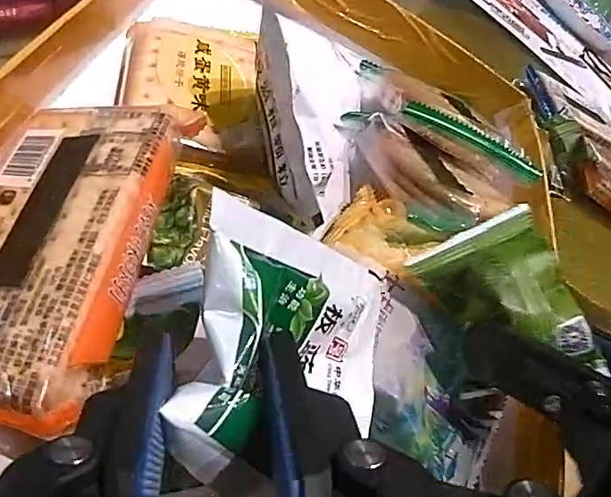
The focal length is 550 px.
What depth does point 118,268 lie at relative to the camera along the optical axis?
0.456ft

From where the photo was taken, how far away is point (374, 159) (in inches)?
9.45

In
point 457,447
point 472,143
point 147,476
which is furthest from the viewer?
point 472,143

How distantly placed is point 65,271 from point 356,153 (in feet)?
0.535

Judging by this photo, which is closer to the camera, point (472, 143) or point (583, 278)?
point (472, 143)

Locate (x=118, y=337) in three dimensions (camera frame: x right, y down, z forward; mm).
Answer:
(-49, 24, 139)

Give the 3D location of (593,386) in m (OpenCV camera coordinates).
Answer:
(0.079, 0.038, 0.132)

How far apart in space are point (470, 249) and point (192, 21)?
0.615 feet

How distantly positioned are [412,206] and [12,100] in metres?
0.153

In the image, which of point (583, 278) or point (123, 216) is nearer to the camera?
point (123, 216)

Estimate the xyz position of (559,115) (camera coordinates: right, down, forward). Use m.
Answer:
(0.196, -0.095, 0.378)

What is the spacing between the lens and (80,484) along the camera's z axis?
0.071 meters

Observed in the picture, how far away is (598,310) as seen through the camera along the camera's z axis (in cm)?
33.6

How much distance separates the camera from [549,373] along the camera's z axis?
0.472 ft

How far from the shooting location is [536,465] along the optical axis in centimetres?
18.3

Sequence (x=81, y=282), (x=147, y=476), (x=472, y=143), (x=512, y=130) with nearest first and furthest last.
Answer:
(x=147, y=476)
(x=81, y=282)
(x=472, y=143)
(x=512, y=130)

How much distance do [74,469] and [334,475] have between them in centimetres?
3.9

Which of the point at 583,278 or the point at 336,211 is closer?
the point at 336,211

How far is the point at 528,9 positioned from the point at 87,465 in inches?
27.73

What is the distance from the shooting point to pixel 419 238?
0.685 ft

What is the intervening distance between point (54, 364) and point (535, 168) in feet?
0.760

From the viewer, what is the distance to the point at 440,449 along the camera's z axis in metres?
0.152

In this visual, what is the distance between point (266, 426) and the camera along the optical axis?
0.102m
